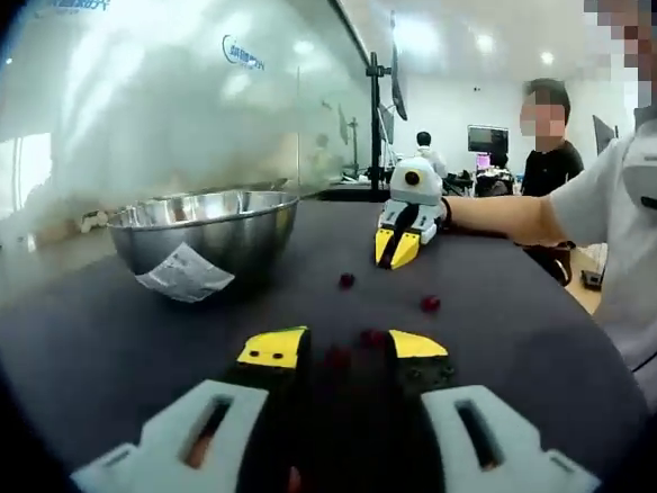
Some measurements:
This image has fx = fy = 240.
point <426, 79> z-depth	3.00 meters
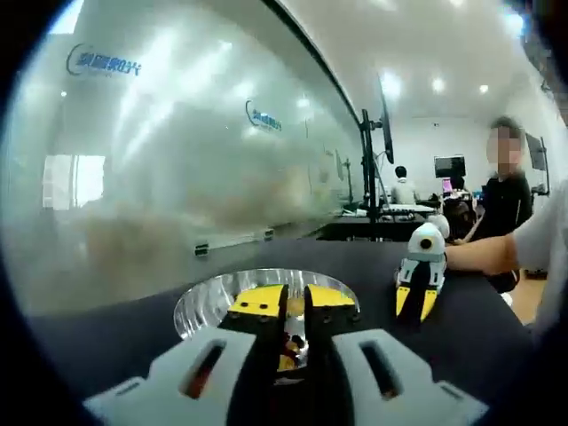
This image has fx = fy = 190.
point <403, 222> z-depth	1.05 meters
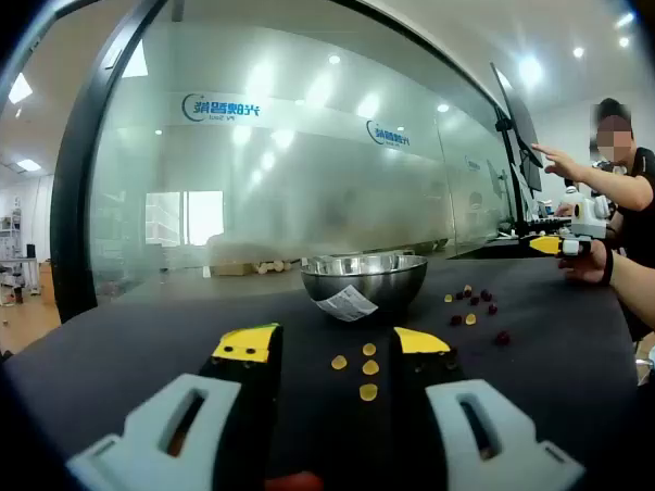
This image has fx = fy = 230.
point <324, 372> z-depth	0.21 meters
